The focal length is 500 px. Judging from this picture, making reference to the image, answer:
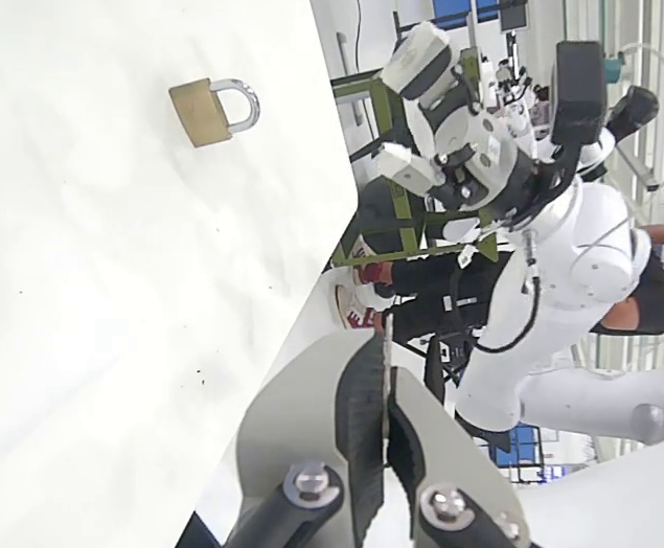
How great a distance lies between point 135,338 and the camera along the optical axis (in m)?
0.332

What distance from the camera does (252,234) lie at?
0.506 metres

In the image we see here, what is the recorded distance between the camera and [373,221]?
221.5cm

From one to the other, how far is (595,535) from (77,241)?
417mm

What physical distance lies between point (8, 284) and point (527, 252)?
0.399 metres

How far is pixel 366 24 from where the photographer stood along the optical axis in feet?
12.028

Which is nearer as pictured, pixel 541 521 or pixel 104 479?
pixel 104 479

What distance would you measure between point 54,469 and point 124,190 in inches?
7.00

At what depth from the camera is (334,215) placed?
72.9 centimetres

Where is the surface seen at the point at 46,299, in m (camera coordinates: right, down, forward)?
(-0.147, 0.014, 0.275)

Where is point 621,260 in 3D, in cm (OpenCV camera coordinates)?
(26.0, -1.5, 43.2)

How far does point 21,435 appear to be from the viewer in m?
0.244

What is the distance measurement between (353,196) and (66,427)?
62.5 cm

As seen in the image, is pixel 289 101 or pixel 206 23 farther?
pixel 289 101

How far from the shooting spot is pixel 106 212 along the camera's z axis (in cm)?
33.1

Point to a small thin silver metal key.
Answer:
(387, 338)

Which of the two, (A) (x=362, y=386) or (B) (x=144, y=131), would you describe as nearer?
(A) (x=362, y=386)

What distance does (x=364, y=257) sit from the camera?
6.981 feet
